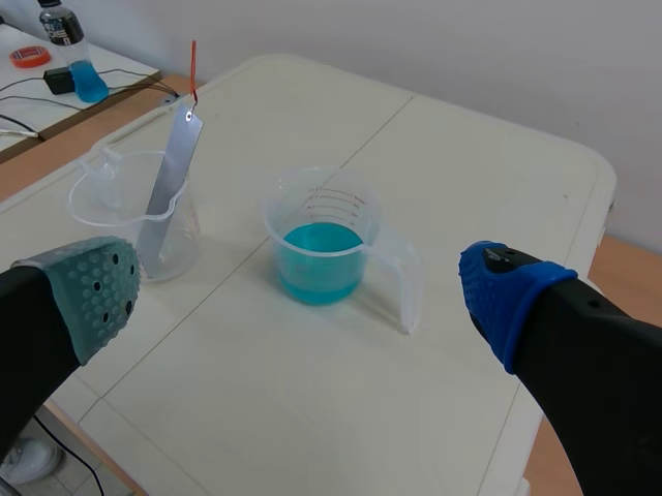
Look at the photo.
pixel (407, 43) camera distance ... 678mm.
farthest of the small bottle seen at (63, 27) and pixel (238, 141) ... The small bottle seen at (63, 27).
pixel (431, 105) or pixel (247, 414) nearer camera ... Pixel (247, 414).
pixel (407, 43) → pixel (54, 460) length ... 1355mm.
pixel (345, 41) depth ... 736mm.
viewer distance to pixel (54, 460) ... 1094mm.
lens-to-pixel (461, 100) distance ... 692mm.
